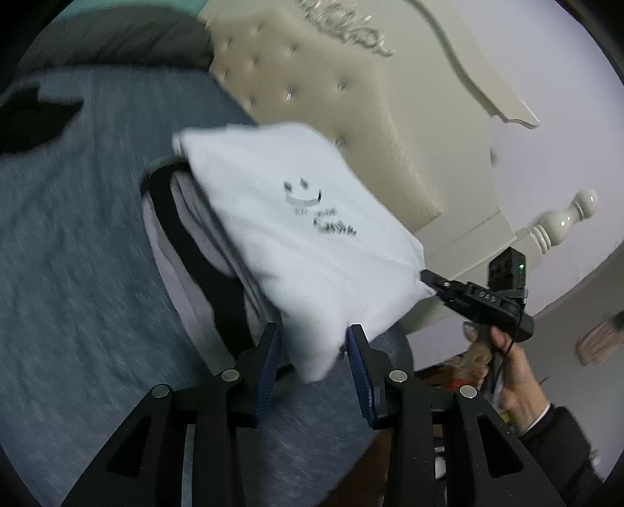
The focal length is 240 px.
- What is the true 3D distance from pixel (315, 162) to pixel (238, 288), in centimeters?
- Somewhere around 15.6 centimeters.
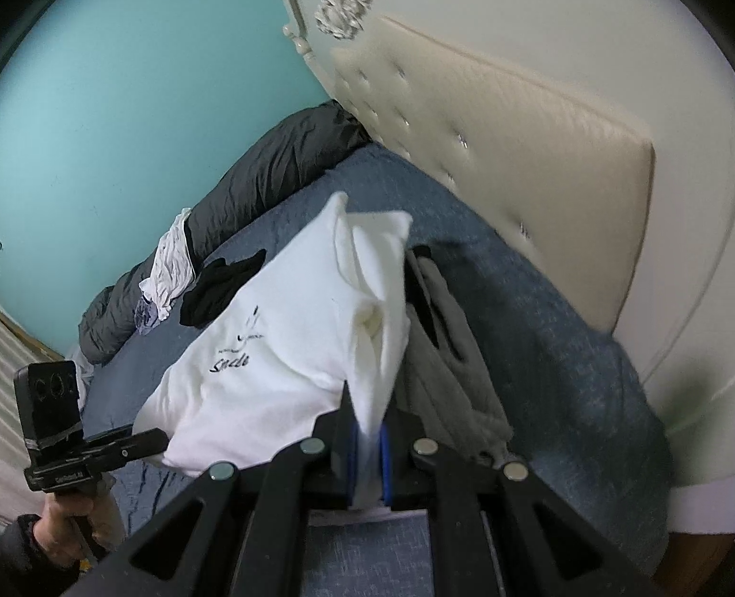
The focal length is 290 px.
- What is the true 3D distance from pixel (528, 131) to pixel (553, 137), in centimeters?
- Somewhere around 3.0 centimeters.
